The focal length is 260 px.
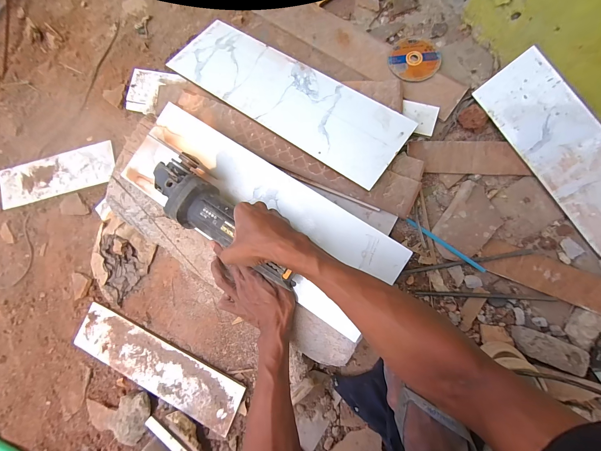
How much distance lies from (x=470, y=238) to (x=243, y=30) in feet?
2.12

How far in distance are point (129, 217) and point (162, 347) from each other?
0.27 m

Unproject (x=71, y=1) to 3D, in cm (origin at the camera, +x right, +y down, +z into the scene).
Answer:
(-58.6, -57.3, 66.5)

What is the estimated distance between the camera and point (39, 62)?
64.8cm

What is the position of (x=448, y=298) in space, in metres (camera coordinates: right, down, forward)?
(0.273, 0.135, 0.479)

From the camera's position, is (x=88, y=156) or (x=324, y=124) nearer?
(x=324, y=124)

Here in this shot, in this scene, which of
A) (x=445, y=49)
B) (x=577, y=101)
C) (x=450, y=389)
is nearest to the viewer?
(x=450, y=389)

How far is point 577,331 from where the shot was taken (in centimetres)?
43.1

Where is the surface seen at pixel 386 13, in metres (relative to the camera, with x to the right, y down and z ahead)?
(0.179, -0.443, 0.542)

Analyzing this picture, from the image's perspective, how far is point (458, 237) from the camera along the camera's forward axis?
1.577 feet

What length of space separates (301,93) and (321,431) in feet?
2.08

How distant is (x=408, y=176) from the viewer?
0.47 meters

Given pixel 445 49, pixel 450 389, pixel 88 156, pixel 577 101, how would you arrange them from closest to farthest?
1. pixel 450 389
2. pixel 577 101
3. pixel 445 49
4. pixel 88 156

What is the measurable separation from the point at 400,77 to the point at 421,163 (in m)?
0.18

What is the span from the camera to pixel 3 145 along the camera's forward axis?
0.63m

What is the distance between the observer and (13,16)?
658mm

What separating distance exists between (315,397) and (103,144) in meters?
0.71

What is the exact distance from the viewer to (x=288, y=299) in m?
0.39

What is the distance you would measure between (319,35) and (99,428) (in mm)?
954

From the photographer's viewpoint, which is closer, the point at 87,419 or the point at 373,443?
the point at 373,443

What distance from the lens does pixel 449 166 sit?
1.624 feet

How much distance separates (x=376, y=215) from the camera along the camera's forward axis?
19.51 inches

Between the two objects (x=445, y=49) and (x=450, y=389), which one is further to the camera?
(x=445, y=49)
